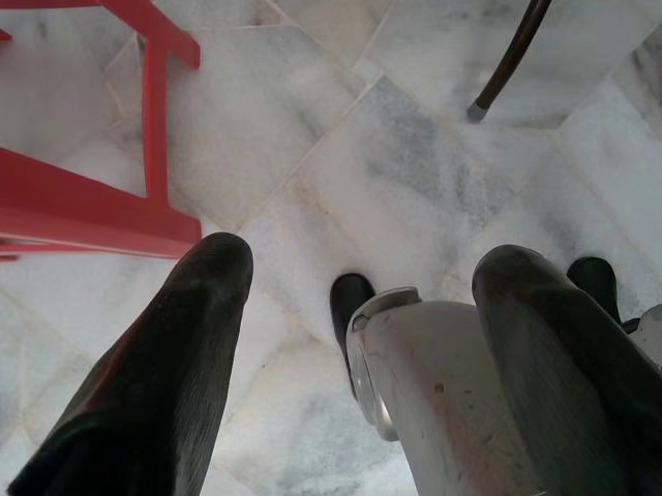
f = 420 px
pixel 287,44-pixel 118,226 closer to camera - pixel 118,226
pixel 368,280 distance from viewpoint - 63.5 cm
pixel 29,330 depth value - 65.1 cm
pixel 450,33 to pixel 337,312 dist - 44.7 cm
pixel 337,312 observed depth - 61.5 cm
